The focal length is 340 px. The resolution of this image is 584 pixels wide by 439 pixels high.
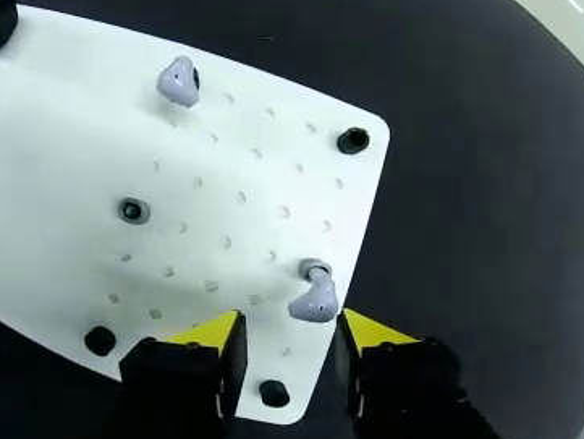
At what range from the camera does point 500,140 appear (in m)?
0.190

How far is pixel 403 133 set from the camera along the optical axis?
17.2 centimetres

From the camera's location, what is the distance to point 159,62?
13.8 centimetres

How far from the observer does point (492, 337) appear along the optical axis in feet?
0.610

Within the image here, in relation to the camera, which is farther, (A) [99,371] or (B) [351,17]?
(B) [351,17]

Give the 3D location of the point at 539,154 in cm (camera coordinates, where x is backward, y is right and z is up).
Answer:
(-20.1, 18.2, 4.4)

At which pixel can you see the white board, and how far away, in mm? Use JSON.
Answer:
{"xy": [47, 187], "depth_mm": 126}

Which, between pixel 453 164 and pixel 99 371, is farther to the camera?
pixel 453 164

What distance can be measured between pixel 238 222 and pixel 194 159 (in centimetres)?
3.3

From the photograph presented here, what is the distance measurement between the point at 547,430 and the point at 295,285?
302 millimetres

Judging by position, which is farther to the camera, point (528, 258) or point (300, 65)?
point (528, 258)

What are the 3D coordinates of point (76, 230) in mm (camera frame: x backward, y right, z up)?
(-130, -95, -7)

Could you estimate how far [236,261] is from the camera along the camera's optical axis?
14.5cm

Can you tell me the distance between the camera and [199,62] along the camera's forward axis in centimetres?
14.3

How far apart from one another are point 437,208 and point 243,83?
12.0 cm

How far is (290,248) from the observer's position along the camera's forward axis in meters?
0.150

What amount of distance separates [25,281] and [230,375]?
109 millimetres

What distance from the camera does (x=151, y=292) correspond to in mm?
137
